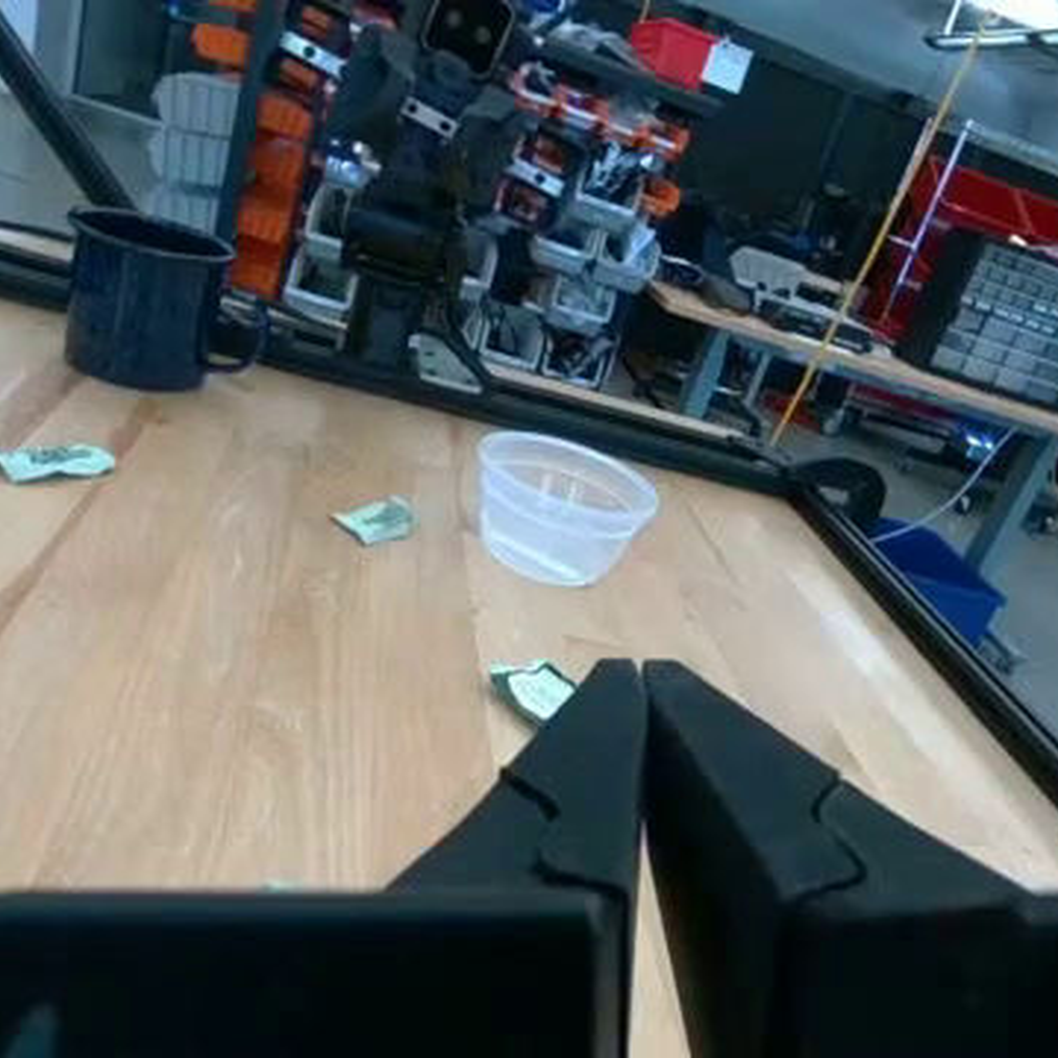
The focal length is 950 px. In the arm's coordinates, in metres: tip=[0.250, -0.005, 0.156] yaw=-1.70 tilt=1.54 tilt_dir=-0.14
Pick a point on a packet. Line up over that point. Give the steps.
Packet: pixel (533, 692)
Going straight down, the gripper lands: below the picture
Error right in the picture ~ 0.035 m
Error up in the picture ~ 0.265 m
Picture right, in the arm's axes = (cos(yaw), sin(yaw)) = (cos(-1.70), sin(-1.70)) = (-0.129, -0.992)
Picture up, in the arm's axes = (-sin(yaw), cos(yaw)) = (0.992, -0.129)
Move = error right * picture right + error up * picture up = 0.035 * (-0.129, -0.992) + 0.265 * (0.992, -0.129) = (0.258, -0.069) m
New position = tip + move = (0.250, -0.005) + (0.258, -0.069) = (0.508, -0.074) m
Length of the move = sqrt(0.258**2 + (-0.069)**2) = 0.267 m
Lined up to begin with (within 0.02 m)? 0.267 >= 0.02, so no
